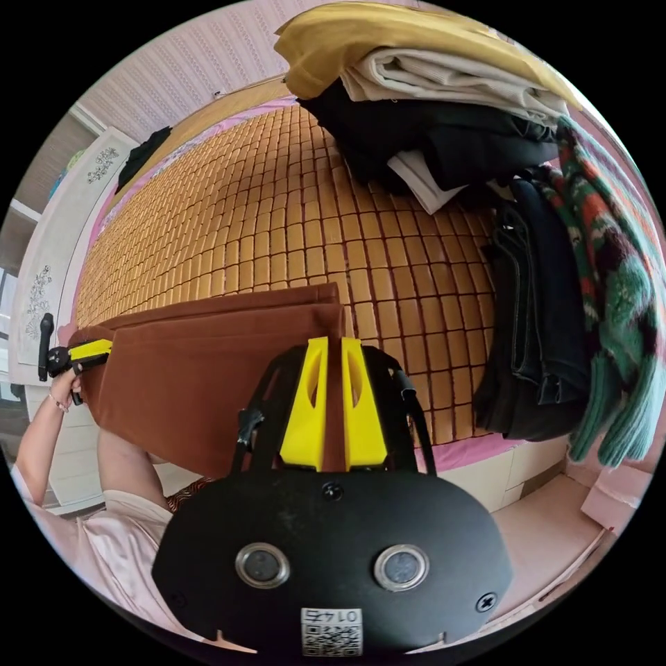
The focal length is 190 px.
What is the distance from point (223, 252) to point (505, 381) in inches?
16.13

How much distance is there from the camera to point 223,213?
277mm

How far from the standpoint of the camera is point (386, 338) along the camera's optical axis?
0.693ft

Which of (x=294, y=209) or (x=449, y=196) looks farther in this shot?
(x=294, y=209)

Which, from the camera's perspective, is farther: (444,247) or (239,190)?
(239,190)

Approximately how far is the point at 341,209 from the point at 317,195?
5.3cm

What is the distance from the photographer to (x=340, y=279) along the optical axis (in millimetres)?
224

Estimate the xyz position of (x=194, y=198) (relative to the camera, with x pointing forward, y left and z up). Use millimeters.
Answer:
(305, 323, 323)

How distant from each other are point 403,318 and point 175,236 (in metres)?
0.47

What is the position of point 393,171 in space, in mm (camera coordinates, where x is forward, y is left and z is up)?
(198, -80, 228)

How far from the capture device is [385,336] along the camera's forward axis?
0.21 metres

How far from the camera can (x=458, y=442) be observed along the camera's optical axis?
0.18 meters

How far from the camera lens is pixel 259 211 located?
260 mm

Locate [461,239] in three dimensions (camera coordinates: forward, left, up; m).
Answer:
(0.207, -0.169, 0.132)

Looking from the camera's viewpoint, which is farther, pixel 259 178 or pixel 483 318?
pixel 259 178

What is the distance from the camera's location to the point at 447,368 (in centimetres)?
19.6

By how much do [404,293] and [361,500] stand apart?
0.688ft

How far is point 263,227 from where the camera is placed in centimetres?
25.2

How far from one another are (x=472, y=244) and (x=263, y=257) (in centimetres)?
28.8

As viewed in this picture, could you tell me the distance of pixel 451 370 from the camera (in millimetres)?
195

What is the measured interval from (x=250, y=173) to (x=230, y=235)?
0.538 ft
